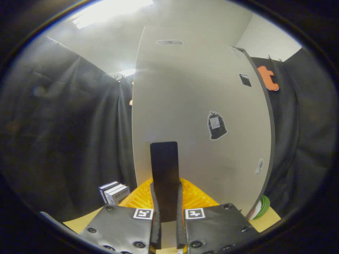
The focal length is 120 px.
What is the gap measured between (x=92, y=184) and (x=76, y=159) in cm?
27.6

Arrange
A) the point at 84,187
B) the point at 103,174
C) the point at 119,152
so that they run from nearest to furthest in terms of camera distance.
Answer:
the point at 84,187 → the point at 103,174 → the point at 119,152

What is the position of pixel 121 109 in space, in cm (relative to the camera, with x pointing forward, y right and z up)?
(104.8, -46.4, 19.4)

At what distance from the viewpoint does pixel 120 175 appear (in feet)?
2.999

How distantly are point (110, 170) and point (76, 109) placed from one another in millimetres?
655

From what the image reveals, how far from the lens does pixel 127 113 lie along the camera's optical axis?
3.365 ft

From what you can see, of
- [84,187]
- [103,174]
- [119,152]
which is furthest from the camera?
[119,152]

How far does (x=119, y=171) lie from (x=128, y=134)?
399 mm

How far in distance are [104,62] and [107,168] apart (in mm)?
1399

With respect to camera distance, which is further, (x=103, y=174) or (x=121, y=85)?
(x=121, y=85)

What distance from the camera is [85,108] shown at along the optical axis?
30.81 inches

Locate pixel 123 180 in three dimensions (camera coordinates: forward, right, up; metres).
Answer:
(0.918, -0.437, -0.576)

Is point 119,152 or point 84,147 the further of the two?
point 119,152

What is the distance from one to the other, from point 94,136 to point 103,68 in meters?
1.003

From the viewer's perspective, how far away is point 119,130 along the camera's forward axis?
3.326 ft

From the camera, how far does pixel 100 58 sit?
1012mm

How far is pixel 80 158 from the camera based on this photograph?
66.7 centimetres

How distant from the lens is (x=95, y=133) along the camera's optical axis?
0.832m

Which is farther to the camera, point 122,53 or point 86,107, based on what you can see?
point 122,53

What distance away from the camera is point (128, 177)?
920mm

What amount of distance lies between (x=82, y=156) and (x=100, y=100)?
59.2 cm

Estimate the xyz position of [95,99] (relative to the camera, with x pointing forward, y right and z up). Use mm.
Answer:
(876, -674, 294)

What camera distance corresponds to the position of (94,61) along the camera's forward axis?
97.8 cm
